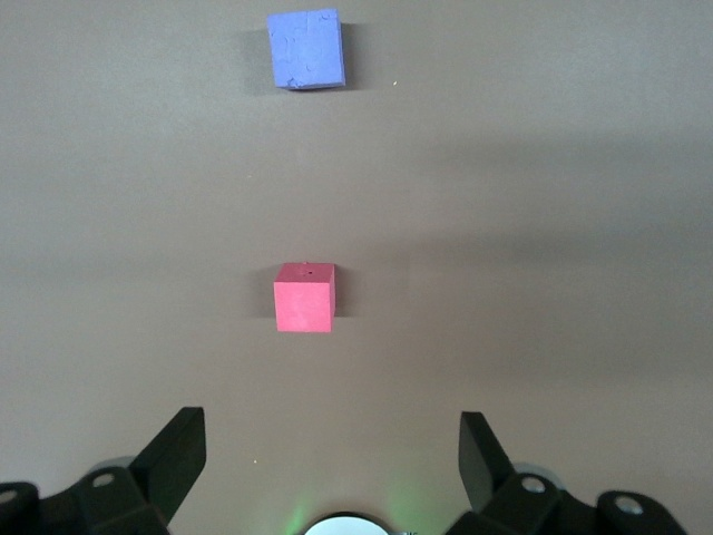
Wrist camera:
is there a pinkish-red cube here
Yes.
Tell me if the spot at (129,215) is beyond 30 cm from the camera.
Yes.
The spot at (359,308) vs the spot at (80,457), which is nearer the lens?
Should be the spot at (359,308).
